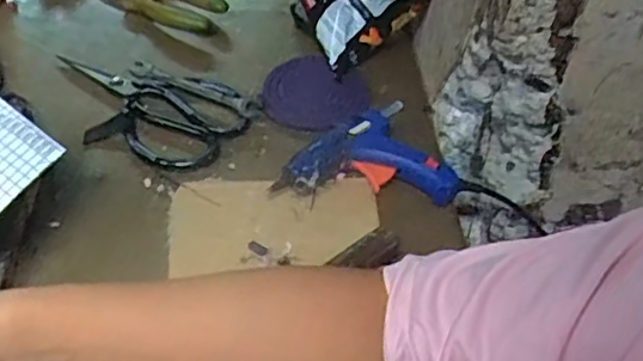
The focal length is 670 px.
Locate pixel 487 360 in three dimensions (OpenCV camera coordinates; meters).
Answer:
(0.077, 0.084, 0.311)

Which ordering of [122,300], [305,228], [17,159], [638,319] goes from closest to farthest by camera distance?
[638,319] → [122,300] → [17,159] → [305,228]

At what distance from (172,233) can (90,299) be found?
15.0 centimetres

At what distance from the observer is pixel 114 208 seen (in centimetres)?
50.9

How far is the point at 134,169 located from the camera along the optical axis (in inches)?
20.98

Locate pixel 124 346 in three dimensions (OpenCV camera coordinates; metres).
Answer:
(-0.106, 0.089, 0.361)

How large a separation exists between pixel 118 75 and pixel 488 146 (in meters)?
0.329

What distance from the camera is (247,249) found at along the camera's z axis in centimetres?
49.0

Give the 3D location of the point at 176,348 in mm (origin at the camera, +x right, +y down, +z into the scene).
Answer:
(-80, 92, 368)

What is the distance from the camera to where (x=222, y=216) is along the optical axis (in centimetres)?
50.7

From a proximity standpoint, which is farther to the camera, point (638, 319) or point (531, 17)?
point (531, 17)

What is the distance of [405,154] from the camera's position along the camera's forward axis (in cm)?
53.4

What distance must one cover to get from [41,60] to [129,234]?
219 mm

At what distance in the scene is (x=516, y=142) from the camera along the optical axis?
0.531 metres

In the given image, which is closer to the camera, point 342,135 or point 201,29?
point 342,135

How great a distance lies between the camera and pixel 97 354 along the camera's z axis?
0.359 m

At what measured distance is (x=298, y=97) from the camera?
0.588m

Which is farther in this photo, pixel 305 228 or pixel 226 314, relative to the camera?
pixel 305 228

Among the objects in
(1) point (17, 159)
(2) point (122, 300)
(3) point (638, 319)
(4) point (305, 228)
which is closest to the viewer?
(3) point (638, 319)

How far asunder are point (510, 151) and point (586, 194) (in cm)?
7.3

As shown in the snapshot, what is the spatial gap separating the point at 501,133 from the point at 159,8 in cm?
34.9

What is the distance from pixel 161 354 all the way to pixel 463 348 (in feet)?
0.534

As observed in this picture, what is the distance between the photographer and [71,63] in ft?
1.994
